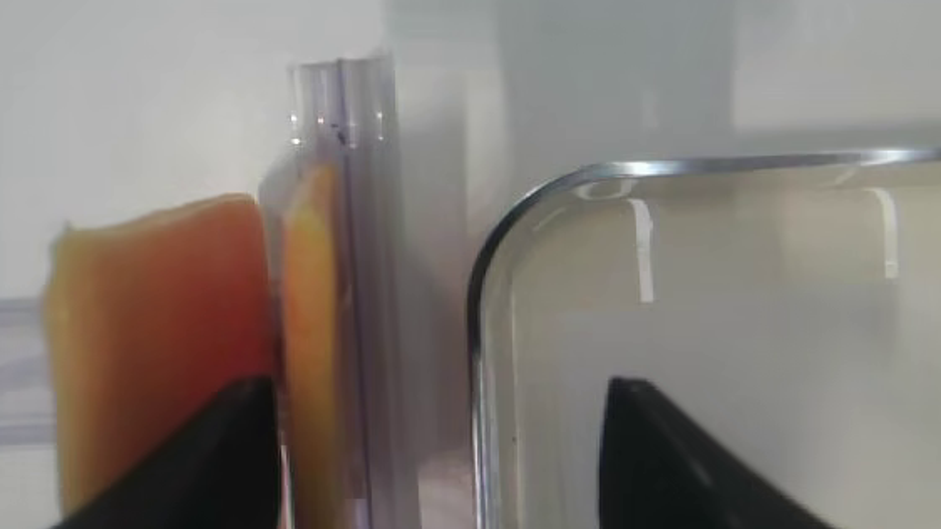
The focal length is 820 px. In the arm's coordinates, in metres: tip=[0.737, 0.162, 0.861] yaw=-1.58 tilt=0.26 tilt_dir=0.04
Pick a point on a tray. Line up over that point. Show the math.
Tray: at (787, 292)
Where the gripper would land: (438, 307)
Error right in the picture ≈ 0.079 m
Error up in the picture ≈ 0.004 m
Picture right, in the arm's axes = (cos(yaw), sin(yaw)) = (cos(-1.58), sin(-1.58)) = (-0.009, -1.000)
Picture up, in the arm's axes = (-sin(yaw), cos(yaw)) = (1.000, -0.009)
Move = error right × picture right + error up × picture up = 0.079 × (-0.009, -1.000) + 0.004 × (1.000, -0.009) = (0.003, -0.079) m
Goal = tip + move = (0.737, 0.162) + (0.003, -0.079) = (0.740, 0.083) m
Distance to move = √(0.003² + (-0.079)²) = 0.079 m
Lined up before moving (within 0.02 m)? 0.079 ≥ 0.02, so no
